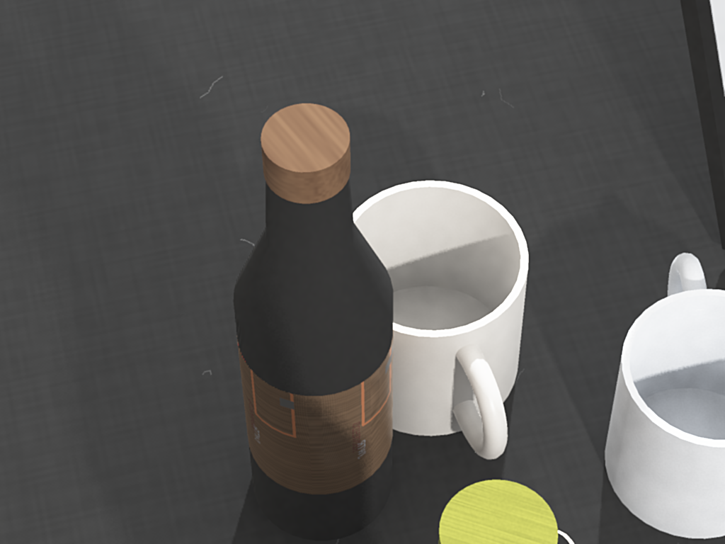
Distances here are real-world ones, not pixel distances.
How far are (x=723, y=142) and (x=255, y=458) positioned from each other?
0.814 feet

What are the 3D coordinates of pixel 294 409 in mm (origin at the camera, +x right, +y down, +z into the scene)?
(-26, 52, 753)

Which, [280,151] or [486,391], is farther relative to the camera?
[486,391]

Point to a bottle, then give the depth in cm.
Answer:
(315, 338), 71.9 cm

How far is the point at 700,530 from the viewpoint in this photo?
0.831m

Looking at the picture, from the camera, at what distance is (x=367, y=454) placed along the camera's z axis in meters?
0.793

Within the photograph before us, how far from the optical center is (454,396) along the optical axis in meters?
0.843

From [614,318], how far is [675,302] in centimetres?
8.7

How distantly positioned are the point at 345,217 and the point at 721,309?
208 millimetres

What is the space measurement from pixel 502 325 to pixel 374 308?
0.107 metres

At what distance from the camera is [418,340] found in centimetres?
80.6

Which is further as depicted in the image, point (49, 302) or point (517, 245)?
point (49, 302)

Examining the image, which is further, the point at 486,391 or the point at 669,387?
the point at 669,387

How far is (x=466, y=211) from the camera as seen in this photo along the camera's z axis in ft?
2.810

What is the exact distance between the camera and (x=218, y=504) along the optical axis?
848 millimetres

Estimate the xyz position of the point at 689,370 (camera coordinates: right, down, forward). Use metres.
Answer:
(0.142, 0.043, 0.863)

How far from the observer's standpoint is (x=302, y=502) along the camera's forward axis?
812 mm

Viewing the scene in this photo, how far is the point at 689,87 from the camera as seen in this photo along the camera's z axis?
982 millimetres
